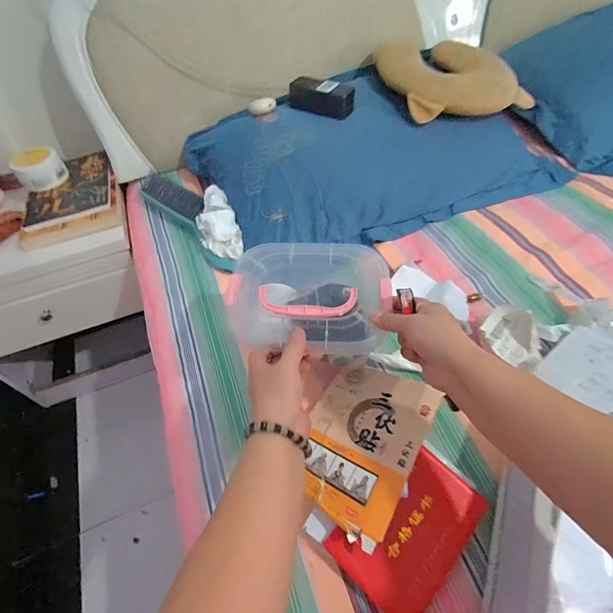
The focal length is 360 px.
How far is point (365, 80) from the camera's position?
0.781m

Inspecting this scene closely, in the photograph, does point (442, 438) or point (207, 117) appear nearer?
point (442, 438)

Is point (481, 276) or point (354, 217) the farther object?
point (354, 217)

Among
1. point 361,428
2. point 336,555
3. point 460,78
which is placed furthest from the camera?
point 460,78

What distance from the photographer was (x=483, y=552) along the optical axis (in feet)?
1.314

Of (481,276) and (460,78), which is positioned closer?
(481,276)

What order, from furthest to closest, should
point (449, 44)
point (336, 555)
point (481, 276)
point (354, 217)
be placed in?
point (449, 44), point (354, 217), point (481, 276), point (336, 555)

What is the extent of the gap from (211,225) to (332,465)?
46.2 centimetres

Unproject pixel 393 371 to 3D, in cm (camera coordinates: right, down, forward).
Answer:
(12.5, 9.3, 52.3)

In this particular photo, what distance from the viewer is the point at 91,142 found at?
90.6 cm

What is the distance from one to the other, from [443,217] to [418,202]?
0.190 feet

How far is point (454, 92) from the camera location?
0.739m

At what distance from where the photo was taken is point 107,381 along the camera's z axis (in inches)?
39.63

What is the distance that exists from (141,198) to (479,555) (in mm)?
870

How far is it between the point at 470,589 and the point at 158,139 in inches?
36.93

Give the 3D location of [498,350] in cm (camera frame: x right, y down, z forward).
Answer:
(26.3, 6.1, 49.9)

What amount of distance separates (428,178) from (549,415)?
57.8 centimetres

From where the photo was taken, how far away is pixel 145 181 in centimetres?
82.2

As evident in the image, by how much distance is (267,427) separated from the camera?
303 millimetres

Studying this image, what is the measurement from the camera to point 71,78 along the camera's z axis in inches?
28.67

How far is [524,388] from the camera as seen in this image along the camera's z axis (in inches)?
11.29

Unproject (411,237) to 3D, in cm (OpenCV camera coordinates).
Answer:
(20.3, -13.3, 70.5)

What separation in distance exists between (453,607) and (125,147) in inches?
37.75
